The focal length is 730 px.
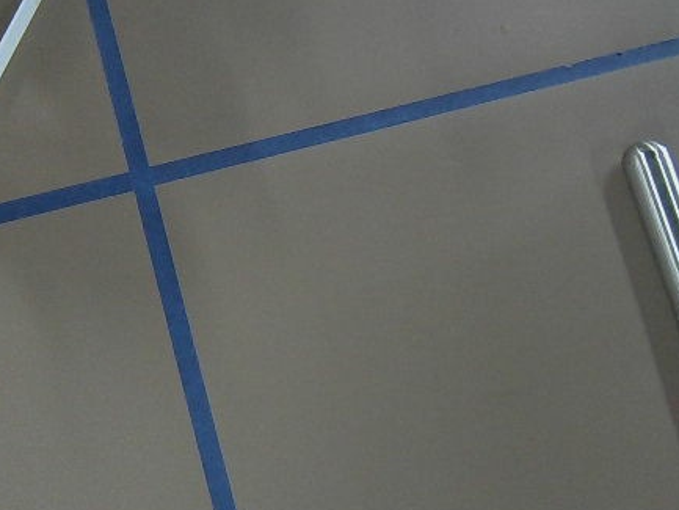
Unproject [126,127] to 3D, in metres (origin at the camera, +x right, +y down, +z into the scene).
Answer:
(-0.107, -0.064, 0.367)

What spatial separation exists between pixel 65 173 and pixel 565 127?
0.852 ft

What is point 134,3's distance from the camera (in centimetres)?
37.5

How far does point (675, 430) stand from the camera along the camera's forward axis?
0.374m

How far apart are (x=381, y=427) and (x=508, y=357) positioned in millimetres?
74

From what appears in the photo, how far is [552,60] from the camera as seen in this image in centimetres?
39.2

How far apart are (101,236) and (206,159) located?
6.3 centimetres

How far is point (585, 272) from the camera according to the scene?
38.0 cm

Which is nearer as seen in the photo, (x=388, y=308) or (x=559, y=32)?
(x=388, y=308)

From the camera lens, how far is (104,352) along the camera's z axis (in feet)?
1.158

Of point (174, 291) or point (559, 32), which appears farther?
point (559, 32)

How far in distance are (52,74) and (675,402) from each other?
358 millimetres

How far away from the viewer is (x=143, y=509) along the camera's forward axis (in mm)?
346

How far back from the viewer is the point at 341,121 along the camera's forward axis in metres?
0.377

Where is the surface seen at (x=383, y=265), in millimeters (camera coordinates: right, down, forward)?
(22, 6, 370)

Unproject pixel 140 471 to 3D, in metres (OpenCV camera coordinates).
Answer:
(-0.093, 0.101, 0.348)

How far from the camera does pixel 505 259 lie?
37.7cm

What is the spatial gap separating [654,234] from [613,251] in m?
0.022

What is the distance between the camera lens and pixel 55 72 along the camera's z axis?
367 millimetres

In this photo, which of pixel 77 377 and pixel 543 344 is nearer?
pixel 77 377

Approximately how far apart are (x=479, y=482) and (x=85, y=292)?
0.697 ft
